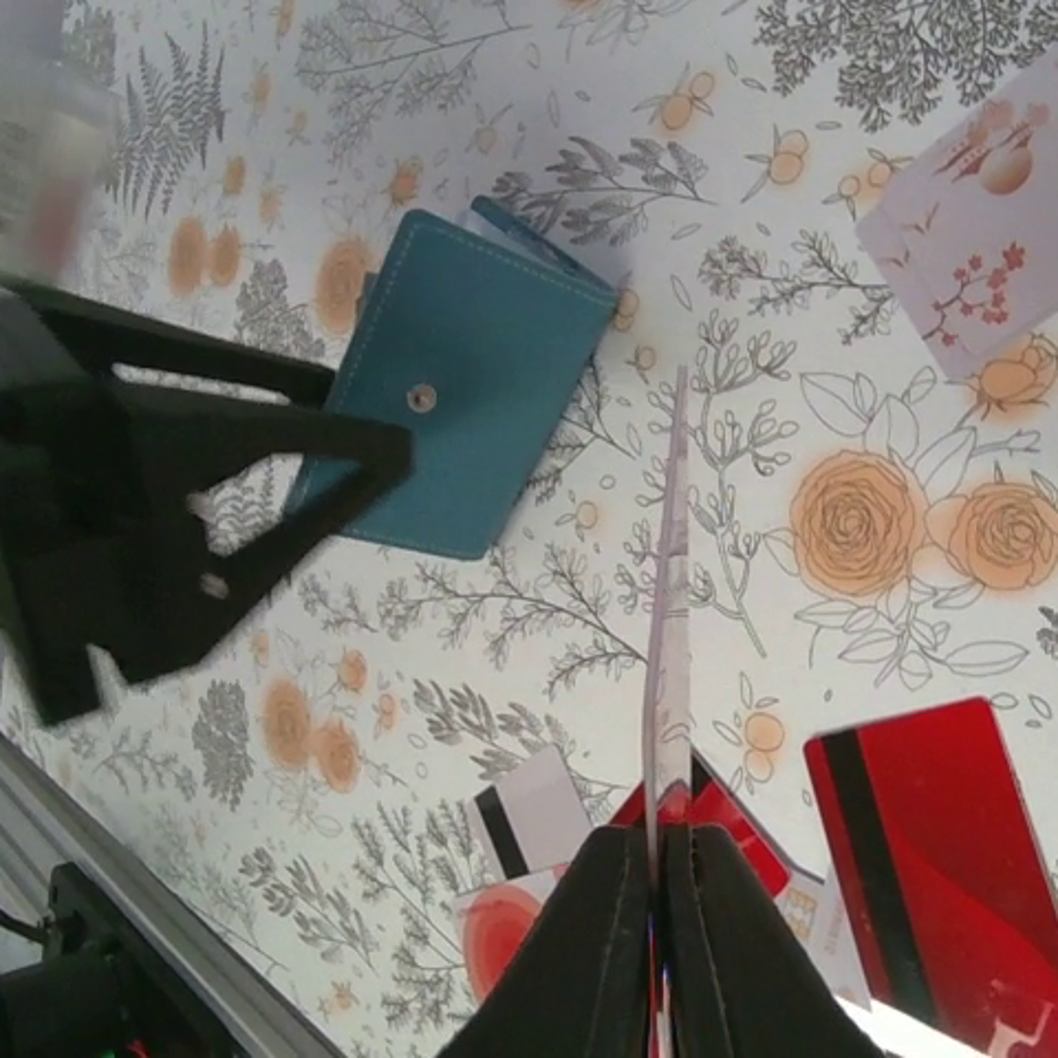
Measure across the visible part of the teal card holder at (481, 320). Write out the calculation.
Actual size ≈ 11.8 cm
Edges: (371, 538), (524, 226)
Size in pixels = √((524 - 371)² + (538 - 226)²) = 347 px
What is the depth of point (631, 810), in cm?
30.2
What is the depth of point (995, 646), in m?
0.23
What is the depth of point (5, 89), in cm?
16.4
